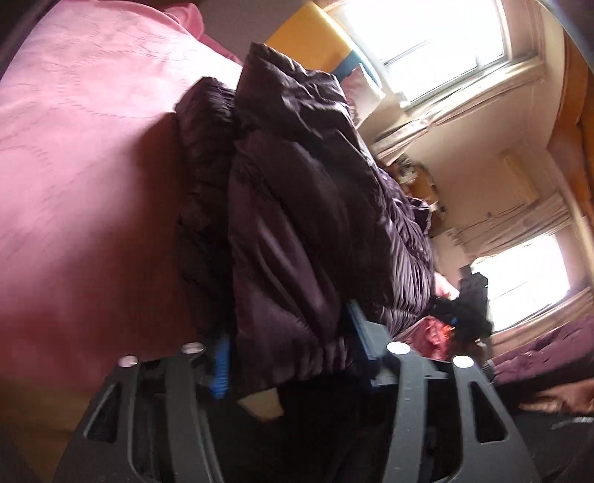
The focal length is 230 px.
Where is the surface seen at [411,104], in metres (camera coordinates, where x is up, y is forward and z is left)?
(1.290, 1.561, -1.030)

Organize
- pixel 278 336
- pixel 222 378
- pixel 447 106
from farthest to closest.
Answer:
1. pixel 447 106
2. pixel 278 336
3. pixel 222 378

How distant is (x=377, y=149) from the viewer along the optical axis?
1745mm

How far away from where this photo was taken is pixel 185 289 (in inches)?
5.35

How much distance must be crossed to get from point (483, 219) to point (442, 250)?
0.780m

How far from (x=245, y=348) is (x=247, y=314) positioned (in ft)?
0.053

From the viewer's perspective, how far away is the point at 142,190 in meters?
0.136

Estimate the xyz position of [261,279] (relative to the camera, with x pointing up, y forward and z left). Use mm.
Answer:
(-14, 98, 16)

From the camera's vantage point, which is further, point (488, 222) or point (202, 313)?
point (488, 222)

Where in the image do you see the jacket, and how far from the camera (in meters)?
(297,222), 0.108 meters

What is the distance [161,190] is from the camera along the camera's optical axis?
149 mm

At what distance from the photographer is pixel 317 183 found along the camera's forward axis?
0.103 metres

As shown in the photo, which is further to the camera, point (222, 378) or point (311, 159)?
point (311, 159)

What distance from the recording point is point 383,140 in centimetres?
171.4

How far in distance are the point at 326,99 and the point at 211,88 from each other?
99 mm

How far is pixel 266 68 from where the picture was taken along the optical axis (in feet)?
0.335

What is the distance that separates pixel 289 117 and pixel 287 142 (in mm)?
15

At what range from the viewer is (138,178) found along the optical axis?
136 millimetres
